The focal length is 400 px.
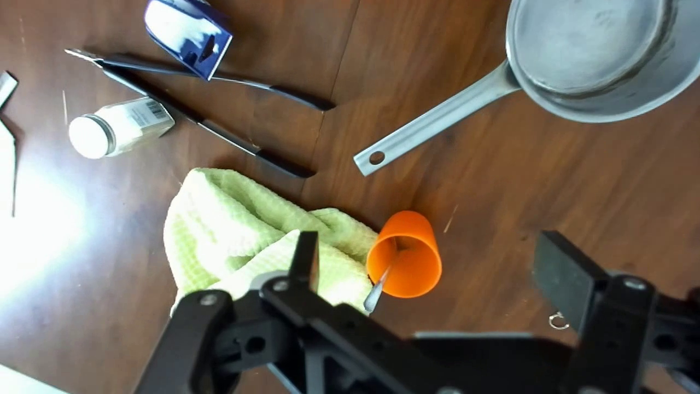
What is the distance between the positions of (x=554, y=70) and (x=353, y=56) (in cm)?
19.8

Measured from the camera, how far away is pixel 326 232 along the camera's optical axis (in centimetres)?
47.9

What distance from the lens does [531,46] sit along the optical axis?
38.1 cm

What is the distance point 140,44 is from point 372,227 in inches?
13.43

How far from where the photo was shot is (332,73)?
1.412 ft

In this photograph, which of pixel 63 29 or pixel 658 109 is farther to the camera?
pixel 63 29

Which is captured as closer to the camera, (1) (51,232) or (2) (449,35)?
(2) (449,35)

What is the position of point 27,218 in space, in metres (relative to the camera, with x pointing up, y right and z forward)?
(-0.029, -0.485, 0.600)

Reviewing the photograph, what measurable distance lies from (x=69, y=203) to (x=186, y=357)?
24.01 inches

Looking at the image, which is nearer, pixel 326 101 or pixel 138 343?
pixel 326 101

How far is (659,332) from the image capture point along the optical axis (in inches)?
4.43

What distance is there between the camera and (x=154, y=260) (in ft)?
1.91

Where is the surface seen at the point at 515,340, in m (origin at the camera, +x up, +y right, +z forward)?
(-0.034, 0.039, 0.096)

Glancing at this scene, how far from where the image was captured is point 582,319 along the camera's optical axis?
0.422 feet

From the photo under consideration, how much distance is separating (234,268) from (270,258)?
46 millimetres

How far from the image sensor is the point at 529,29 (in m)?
0.38

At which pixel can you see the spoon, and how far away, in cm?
(375,293), 41.6 cm

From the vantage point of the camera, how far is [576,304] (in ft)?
0.43

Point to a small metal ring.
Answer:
[558,322]
